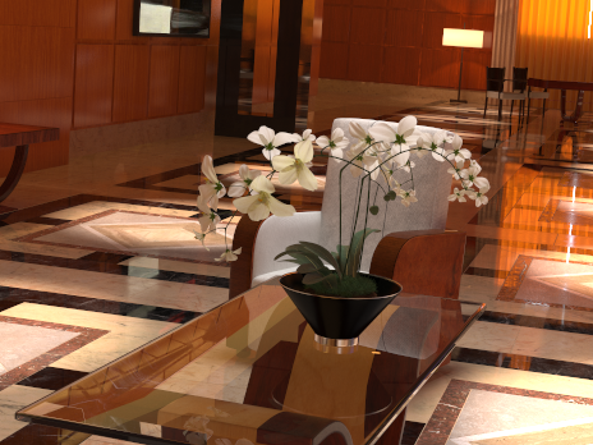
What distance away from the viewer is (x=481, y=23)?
23.6 metres

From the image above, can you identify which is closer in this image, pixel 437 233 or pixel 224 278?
pixel 437 233

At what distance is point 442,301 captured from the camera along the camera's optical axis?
142 inches

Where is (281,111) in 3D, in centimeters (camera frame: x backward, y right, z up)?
(-1305, -17, 128)

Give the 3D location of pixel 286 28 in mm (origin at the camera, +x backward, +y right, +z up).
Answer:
(-12888, -109, 2217)

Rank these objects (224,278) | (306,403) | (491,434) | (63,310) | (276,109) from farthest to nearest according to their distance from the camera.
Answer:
(276,109) → (224,278) → (63,310) → (491,434) → (306,403)

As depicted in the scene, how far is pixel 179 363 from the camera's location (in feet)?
9.18

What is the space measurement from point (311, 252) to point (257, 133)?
361mm

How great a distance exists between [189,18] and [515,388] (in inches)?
349

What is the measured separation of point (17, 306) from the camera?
5157 millimetres

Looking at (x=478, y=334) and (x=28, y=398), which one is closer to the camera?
(x=28, y=398)

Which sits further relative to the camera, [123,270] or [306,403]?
[123,270]

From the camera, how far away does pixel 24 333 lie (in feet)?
15.6

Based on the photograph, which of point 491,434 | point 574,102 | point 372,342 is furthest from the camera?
point 574,102

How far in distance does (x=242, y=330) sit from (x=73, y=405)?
751 millimetres

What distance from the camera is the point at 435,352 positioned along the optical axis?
3026 millimetres

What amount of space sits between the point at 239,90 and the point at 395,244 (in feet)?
30.5

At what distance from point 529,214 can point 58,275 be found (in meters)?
4.28

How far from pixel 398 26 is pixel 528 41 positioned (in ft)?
9.20

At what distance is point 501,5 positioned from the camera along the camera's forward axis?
23.3 metres

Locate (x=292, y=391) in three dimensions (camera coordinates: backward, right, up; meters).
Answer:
(-2.63, -0.01, -0.39)

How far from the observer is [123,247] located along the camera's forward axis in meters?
6.59

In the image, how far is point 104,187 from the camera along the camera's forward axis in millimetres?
8817
